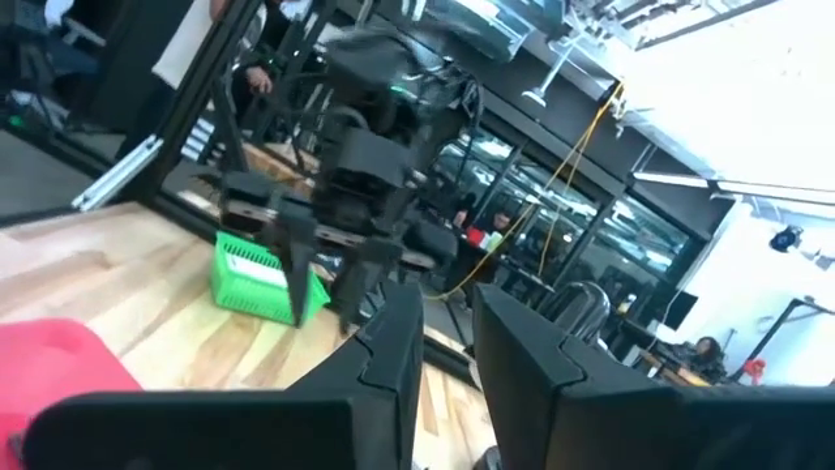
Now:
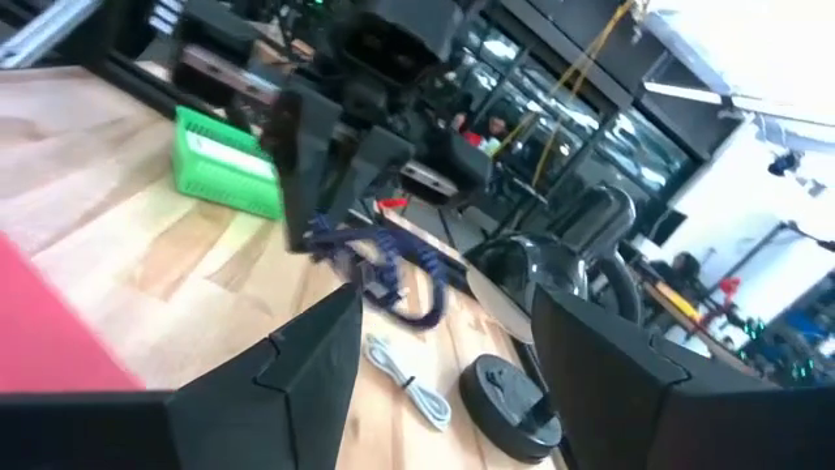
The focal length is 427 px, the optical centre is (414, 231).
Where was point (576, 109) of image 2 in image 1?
[572, 199]
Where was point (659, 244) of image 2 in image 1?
[674, 328]
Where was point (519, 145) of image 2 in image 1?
[523, 236]
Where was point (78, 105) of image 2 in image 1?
[136, 235]
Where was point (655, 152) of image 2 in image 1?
[657, 234]
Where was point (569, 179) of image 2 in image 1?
[575, 266]
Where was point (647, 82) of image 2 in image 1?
[636, 172]
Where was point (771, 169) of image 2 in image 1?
[773, 245]
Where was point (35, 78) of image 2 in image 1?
[104, 217]
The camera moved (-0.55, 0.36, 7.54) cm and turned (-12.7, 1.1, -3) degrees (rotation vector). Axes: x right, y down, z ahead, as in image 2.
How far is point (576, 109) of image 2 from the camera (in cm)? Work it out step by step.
Same point in image 1: (572, 199)
Lens distortion: small
Corrected for the turn = (572, 199) rotated by (12.7, -1.1, 3) degrees = (573, 110)
Shift in x = 573 - 576 = -3 px, too small to triangulate
Depth ≈ 442.7 cm
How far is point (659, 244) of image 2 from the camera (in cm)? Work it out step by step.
Same point in image 1: (674, 328)
Lens distortion: small
Corrected for the turn = (674, 328) rotated by (12.7, -1.1, 3) degrees = (653, 244)
Shift in x = 653 - 659 = -6 px, too small to triangulate
Depth ≈ 370.8 cm
